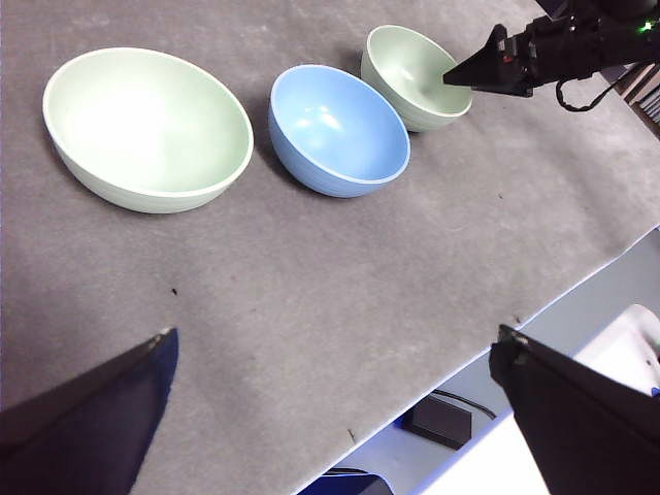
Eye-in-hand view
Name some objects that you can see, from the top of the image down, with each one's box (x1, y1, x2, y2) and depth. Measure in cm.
- light green bowl: [361, 25, 472, 132]; 58.9 cm
- light green bowl: [43, 47, 254, 213]; 37.8 cm
- blue bowl: [269, 65, 410, 198]; 47.4 cm

